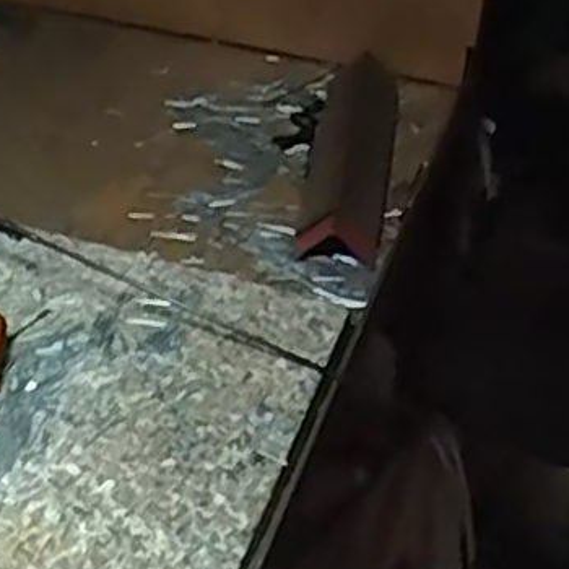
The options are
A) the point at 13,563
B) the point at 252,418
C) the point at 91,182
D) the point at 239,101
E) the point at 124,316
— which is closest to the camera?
the point at 13,563

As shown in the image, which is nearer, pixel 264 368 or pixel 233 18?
pixel 264 368

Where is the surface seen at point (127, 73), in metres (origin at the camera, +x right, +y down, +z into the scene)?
(-0.128, -0.171, 0.849)

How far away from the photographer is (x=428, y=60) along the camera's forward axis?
0.84m

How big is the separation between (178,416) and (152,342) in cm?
5.6

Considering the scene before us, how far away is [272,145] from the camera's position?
0.76 metres

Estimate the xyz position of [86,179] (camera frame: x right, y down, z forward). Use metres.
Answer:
(-0.138, -0.073, 0.729)

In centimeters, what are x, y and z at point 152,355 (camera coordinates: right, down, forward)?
(-6.9, 3.7, 54.9)

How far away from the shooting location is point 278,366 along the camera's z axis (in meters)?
0.55

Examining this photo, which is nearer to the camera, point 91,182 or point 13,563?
point 13,563

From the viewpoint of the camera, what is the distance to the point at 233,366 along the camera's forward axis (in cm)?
54.5

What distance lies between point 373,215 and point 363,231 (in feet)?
0.09

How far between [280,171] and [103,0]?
27.9 centimetres

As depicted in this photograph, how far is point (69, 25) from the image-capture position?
2.979 ft

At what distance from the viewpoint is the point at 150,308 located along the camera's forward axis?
1.885 ft

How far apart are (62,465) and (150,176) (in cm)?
28.4

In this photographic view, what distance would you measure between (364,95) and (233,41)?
14.4cm

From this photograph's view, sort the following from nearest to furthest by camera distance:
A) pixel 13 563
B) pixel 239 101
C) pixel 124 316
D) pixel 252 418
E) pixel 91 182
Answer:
pixel 13 563 < pixel 252 418 < pixel 124 316 < pixel 91 182 < pixel 239 101

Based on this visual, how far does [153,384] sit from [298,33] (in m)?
0.44

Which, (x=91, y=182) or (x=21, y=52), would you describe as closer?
(x=91, y=182)

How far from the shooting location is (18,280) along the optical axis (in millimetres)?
594

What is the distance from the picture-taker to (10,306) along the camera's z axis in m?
0.58

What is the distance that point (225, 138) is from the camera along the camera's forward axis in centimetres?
77.2
